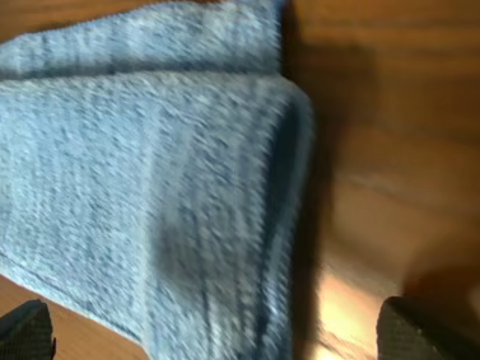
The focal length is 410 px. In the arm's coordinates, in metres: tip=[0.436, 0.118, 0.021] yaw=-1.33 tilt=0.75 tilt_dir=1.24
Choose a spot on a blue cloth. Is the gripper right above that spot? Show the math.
Blue cloth: at (112, 135)
Where the gripper would land: (248, 310)
Error right in the picture ≈ -0.061 m
Error up in the picture ≈ 0.047 m
Picture right, in the arm's axes = (cos(yaw), sin(yaw)) = (cos(-1.33), sin(-1.33)) = (0.238, -0.971)
Picture up, in the arm's axes = (-sin(yaw), cos(yaw)) = (0.971, 0.238)
Move = error right × picture right + error up × picture up = -0.061 × (0.238, -0.971) + 0.047 × (0.971, 0.238) = (0.031, 0.070) m
New position = tip + move = (0.436, 0.118) + (0.031, 0.070) = (0.467, 0.188) m
Distance to move = √(0.031² + 0.070²) = 0.077 m
Lined up (within 0.02 m)? 0.077 ≥ 0.02, so no
